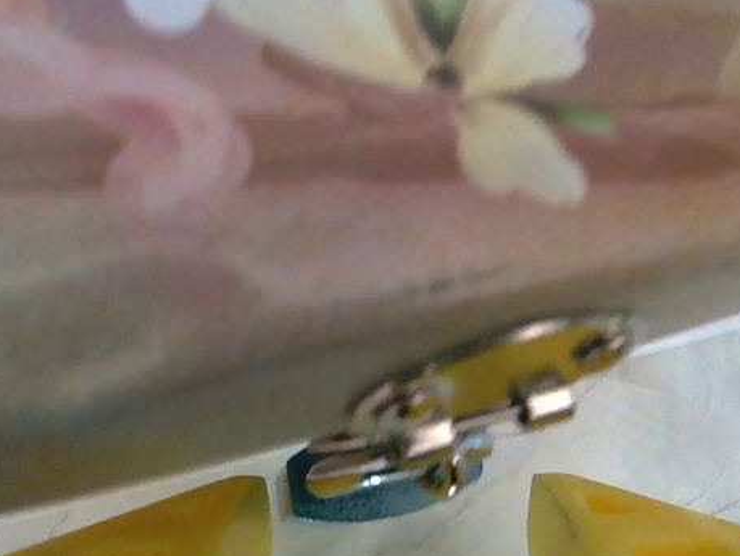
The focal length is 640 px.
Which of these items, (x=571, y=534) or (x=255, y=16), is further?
(x=571, y=534)

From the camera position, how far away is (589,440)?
12.4 centimetres

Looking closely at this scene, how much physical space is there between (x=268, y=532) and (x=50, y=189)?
0.070 m

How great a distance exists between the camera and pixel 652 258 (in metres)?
0.040

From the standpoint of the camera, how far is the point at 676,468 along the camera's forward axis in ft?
0.411

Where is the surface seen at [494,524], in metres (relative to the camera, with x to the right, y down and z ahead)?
(0.023, 0.045, 0.114)

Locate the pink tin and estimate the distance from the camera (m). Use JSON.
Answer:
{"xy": [371, 123], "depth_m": 0.040}

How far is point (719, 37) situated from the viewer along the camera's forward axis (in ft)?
0.160

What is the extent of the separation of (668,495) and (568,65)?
10.7 centimetres

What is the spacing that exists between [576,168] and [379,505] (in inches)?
3.19

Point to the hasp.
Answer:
(531,365)

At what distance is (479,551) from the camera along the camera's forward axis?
112 millimetres

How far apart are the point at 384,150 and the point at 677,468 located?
0.378ft

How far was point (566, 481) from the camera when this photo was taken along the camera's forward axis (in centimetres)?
8.5

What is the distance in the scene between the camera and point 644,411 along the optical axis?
0.128m

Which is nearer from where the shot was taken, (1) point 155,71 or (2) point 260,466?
(1) point 155,71

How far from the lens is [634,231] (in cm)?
4.0

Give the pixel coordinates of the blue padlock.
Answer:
(371, 489)

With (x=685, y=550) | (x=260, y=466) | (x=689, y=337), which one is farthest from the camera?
(x=689, y=337)

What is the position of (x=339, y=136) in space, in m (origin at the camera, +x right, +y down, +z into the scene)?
(-0.002, -0.009, 0.039)
